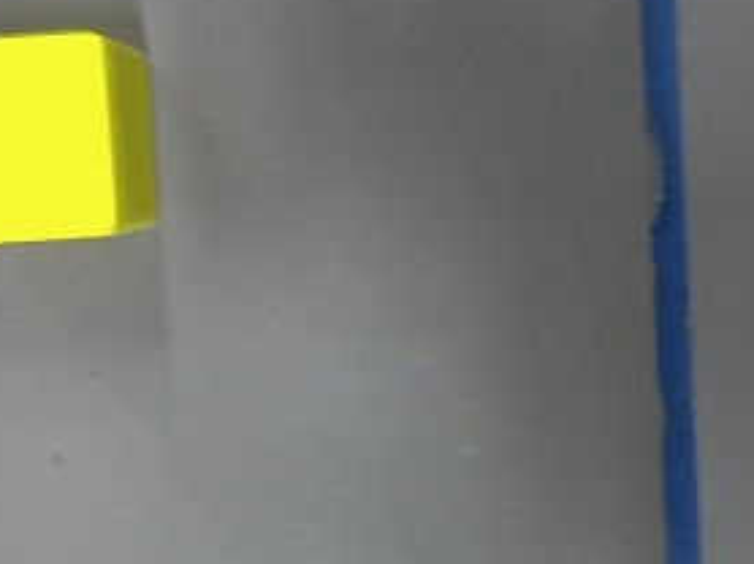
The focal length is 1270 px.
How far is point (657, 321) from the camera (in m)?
0.36
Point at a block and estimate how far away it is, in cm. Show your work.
Position in the image: (31, 126)
Endpoints: (22, 36), (35, 239)
Size in the image = √((35 − 22)² + (239 − 36)²) = 203 px
Real size ≈ 4.8 cm
Distance from the camera = focal length × real size ÷ size in the image = 1270 × 4.8 ÷ 203 = 30.0 cm
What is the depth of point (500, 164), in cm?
35.5
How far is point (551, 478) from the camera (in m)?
0.36
